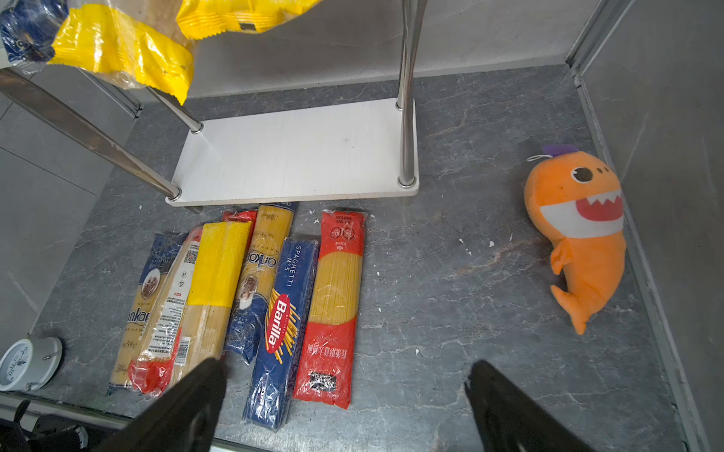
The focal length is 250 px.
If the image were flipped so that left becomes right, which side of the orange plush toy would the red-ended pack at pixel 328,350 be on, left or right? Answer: right
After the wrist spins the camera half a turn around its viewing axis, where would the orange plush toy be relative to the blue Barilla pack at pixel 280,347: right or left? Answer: left
